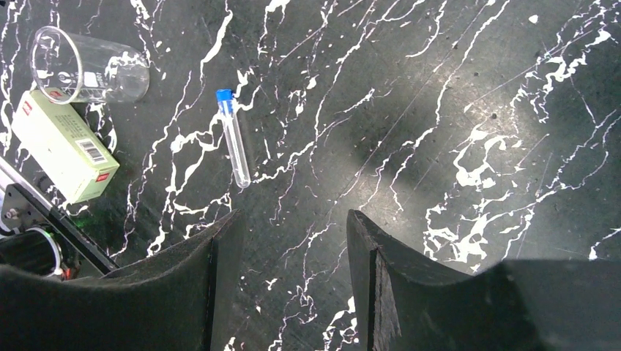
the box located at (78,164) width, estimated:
62 mm.
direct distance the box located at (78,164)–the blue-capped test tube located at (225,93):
178 mm.
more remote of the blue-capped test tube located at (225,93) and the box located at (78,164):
The box.
